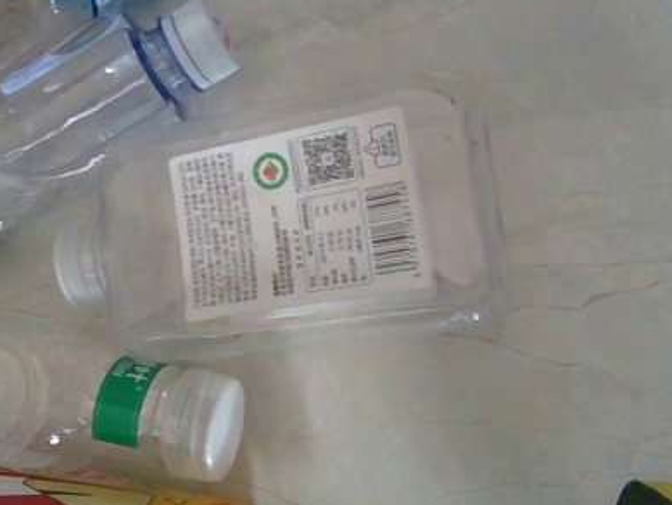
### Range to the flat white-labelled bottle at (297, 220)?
23.0 cm.

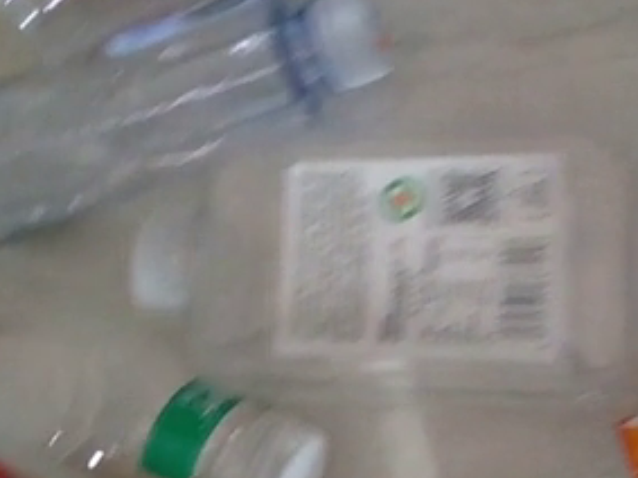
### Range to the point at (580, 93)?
30.4 cm.

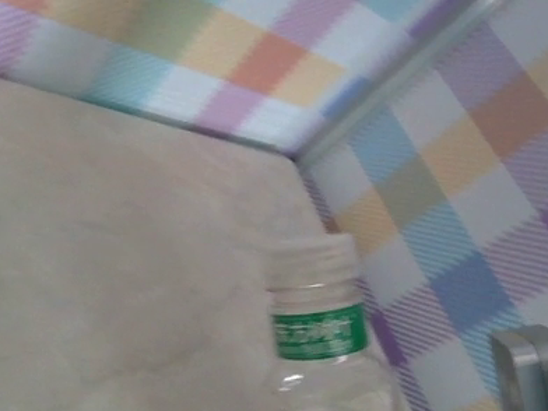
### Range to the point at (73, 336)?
44.6 cm.

